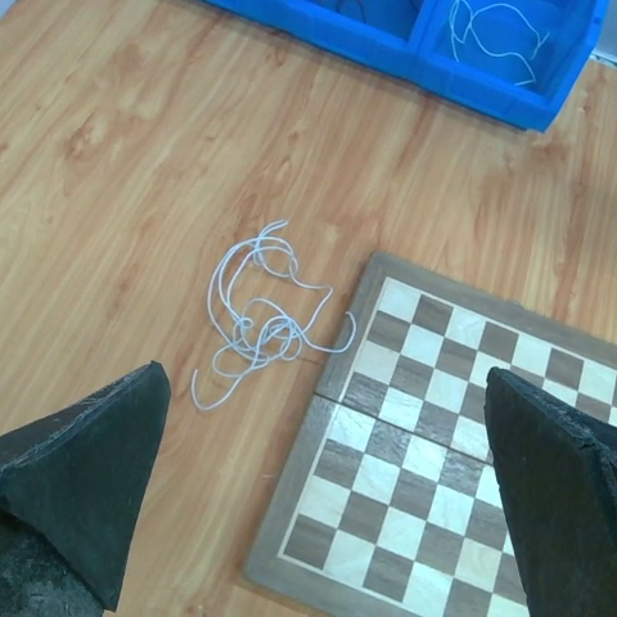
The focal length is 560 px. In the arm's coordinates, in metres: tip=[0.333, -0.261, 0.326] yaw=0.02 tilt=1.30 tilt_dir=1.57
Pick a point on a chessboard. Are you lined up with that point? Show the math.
Chessboard: pixel (384, 540)
Where the gripper would land if lowered vertically: (297, 492)
Offset right in the picture ≈ 0.065 m
Offset up in the picture ≈ -0.033 m
Picture right, in the arm's axes = (cos(yaw), sin(yaw)) = (cos(0.02), sin(0.02)) = (1.000, 0.020)
Picture up, in the arm's axes = (-sin(yaw), cos(yaw)) = (-0.020, 1.000)
Move = offset right × picture right + offset up × picture up = 0.065 × (1.000, 0.020) + (-0.033) × (-0.020, 1.000) = (0.066, -0.032) m
Target = tip + move = (0.333, -0.261) + (0.066, -0.032) = (0.399, -0.293) m
Distance to move = √(0.066² + (-0.032)²) = 0.073 m
Lined up (within 0.02 m)? 0.073 ≥ 0.02, so no
